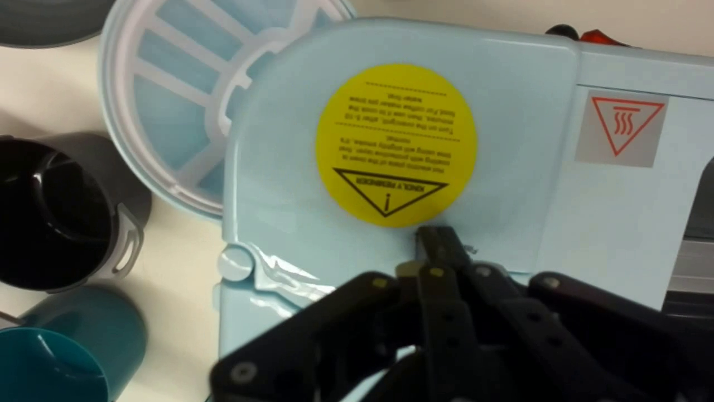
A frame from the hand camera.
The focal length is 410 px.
How wide do my fingers need to spread to hold the yellow sticker, in cm?
Answer:
6.5
Estimate the distance between the camera and the yellow sticker. Report lengths in cm.
Answer:
16.4
